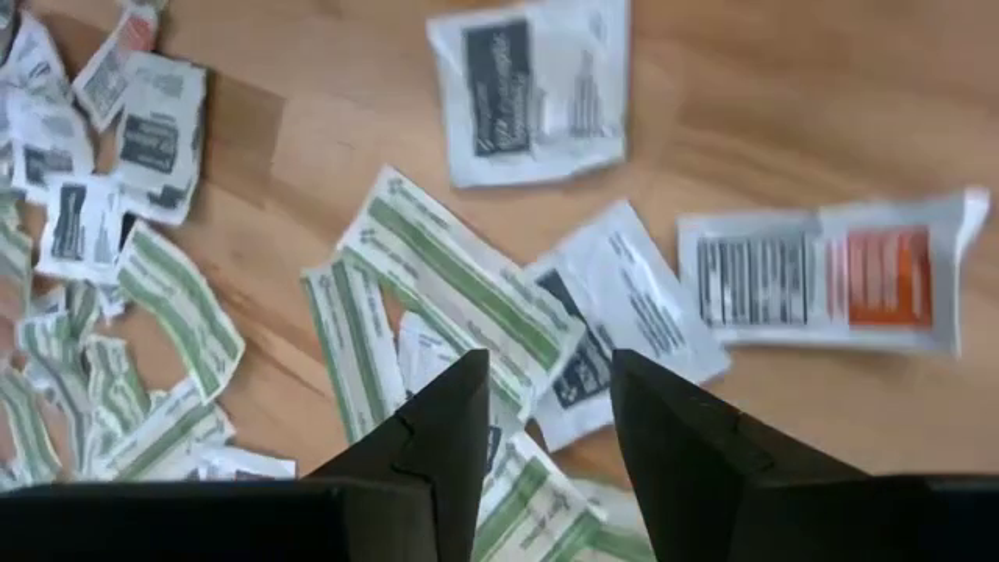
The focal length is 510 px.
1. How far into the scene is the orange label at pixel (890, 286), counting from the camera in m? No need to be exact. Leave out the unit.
0.11
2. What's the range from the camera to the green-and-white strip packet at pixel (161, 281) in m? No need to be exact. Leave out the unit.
0.22
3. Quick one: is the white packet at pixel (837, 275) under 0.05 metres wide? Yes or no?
Yes
